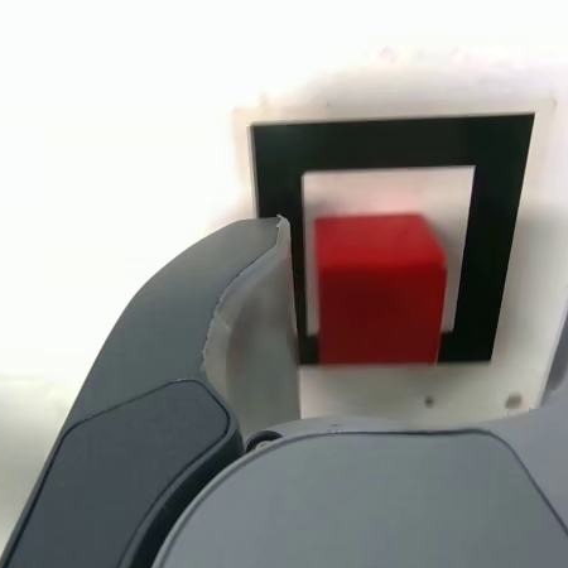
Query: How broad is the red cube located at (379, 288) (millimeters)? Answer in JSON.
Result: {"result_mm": 41}
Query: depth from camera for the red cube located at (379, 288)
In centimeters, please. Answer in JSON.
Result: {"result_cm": 15.7}
